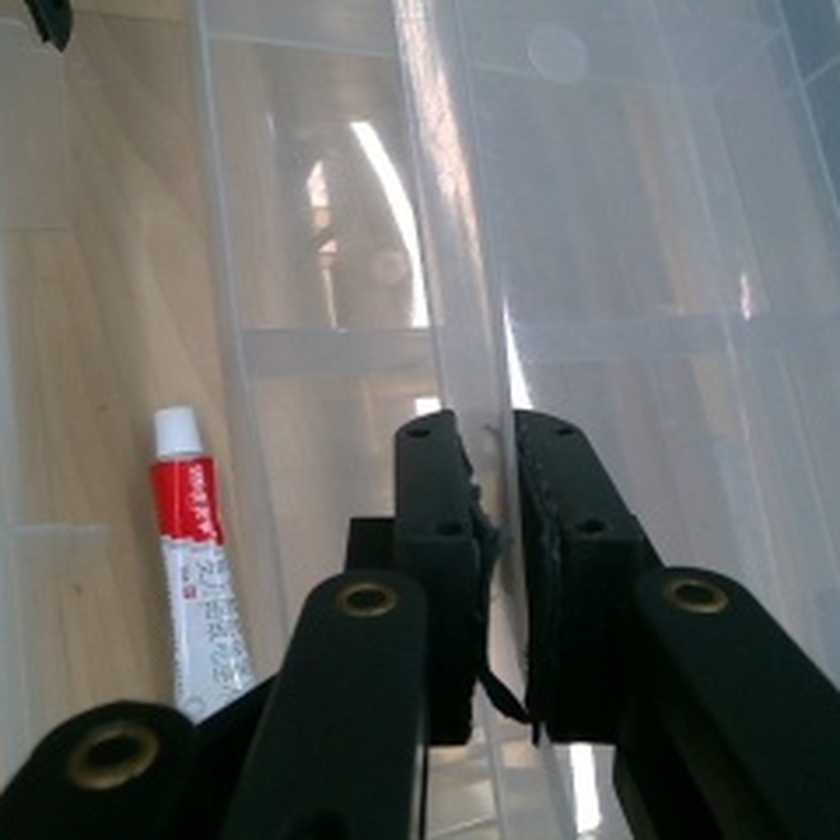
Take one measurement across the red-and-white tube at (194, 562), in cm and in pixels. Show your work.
Physical span ≈ 1.9 cm
Opposite edges: (164, 565), (227, 559)
Span in pixels = √((227 - 164)² + (565 - 559)²) = 63 px
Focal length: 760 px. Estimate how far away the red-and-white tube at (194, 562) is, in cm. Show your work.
Depth = focal length × physical span / span in pixels = 760 × 1.9 / 63 = 22.9 cm
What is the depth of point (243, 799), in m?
0.049
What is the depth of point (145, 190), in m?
0.288
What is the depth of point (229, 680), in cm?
23.9
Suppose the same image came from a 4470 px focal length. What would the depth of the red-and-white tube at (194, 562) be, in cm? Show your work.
Depth = focal length × physical span / span in pixels = 4470 × 1.9 / 63 = 134.8 cm
